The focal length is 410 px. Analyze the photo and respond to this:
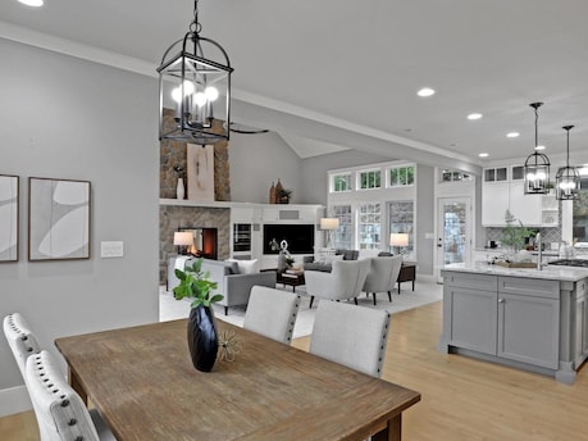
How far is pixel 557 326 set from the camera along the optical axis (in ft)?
11.3

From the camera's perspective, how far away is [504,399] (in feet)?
10.2

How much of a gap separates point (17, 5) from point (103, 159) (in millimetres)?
1060

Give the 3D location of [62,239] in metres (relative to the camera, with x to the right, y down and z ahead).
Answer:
(-1.65, 0.13, 2.99)

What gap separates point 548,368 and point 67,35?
4611 mm

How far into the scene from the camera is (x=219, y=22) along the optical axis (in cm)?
273

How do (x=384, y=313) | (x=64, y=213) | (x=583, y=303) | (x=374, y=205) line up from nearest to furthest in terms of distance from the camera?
(x=384, y=313) < (x=64, y=213) < (x=583, y=303) < (x=374, y=205)

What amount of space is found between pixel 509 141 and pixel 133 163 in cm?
539

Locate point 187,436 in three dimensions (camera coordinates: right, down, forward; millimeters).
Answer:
(-296, 603, 1152)

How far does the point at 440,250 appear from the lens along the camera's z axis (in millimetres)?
8937

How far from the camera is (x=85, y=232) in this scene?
3.08 metres

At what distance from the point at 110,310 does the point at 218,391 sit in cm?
210

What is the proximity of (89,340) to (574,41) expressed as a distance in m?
3.61

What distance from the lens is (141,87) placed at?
3.36 m

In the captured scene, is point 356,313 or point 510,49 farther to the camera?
point 510,49

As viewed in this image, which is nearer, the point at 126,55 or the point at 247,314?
the point at 247,314

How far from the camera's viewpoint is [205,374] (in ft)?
5.30

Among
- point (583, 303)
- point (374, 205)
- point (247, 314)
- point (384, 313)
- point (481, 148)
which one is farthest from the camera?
point (374, 205)

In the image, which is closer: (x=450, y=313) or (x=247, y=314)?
(x=247, y=314)

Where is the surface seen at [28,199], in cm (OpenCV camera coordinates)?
(-180, -14, 286)

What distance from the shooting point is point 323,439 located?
115cm

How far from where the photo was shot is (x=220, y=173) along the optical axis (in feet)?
33.7

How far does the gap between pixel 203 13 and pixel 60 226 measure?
1763 mm
